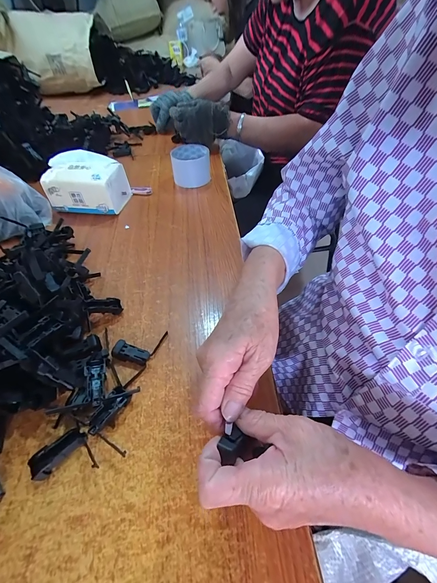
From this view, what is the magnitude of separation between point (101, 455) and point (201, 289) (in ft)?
0.767

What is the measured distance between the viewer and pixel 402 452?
279 mm

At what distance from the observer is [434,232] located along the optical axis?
0.198m

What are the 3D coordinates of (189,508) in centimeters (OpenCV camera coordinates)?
(-2.5, 18.8, 22.8)

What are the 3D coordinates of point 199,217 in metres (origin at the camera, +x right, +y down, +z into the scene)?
(-0.037, -0.142, 0.509)

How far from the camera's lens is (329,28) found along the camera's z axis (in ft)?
1.715

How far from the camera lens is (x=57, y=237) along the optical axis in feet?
1.427

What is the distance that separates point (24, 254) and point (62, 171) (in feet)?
0.762

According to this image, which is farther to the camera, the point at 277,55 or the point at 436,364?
the point at 277,55

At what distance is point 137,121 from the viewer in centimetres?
99.5

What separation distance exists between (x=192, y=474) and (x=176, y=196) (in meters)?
0.496

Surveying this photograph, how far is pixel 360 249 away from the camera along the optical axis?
0.878ft

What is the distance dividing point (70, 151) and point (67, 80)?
2.900 ft

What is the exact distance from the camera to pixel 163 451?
25.7 centimetres

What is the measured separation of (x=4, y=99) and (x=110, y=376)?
0.784 m

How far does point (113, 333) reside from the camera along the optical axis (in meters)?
0.347

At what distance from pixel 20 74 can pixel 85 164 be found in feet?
1.768

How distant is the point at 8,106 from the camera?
0.662m

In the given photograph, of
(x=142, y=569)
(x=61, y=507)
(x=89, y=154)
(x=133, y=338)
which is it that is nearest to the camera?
(x=142, y=569)

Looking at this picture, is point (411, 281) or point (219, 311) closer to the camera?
point (411, 281)

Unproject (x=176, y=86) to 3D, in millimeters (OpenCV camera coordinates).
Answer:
(-186, -899, 1157)

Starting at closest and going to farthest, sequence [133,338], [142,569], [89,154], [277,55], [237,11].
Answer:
[142,569] → [133,338] → [89,154] → [277,55] → [237,11]

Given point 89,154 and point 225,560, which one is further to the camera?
point 89,154
